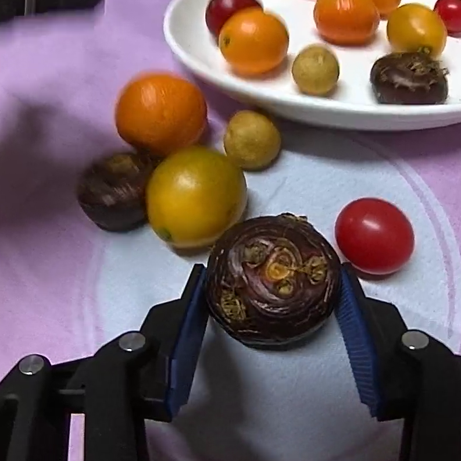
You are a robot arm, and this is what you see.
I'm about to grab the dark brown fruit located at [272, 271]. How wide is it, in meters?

Maybe 0.04 meters.

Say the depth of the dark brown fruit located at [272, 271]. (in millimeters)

About 106 millimeters.

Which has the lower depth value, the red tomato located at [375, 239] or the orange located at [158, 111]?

The red tomato is closest.

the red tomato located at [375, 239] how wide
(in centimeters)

Around 3 centimeters across.

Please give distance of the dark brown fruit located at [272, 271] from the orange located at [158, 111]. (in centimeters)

It comes to 9 centimeters.

